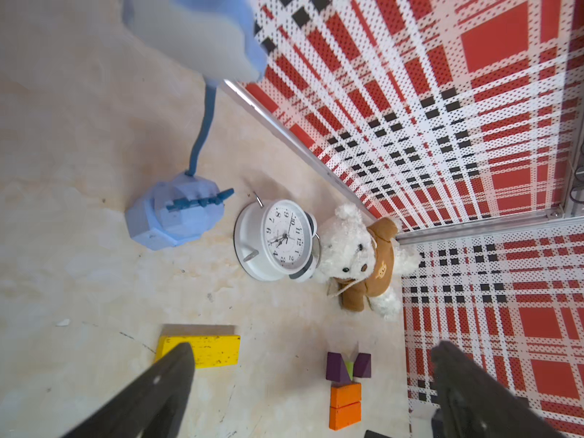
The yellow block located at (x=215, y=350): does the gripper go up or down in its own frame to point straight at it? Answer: Down.
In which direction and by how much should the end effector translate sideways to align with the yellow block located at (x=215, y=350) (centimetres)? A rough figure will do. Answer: 11 centimetres left.
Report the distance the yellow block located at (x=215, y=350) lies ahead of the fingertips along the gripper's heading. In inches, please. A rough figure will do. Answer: 5 inches.
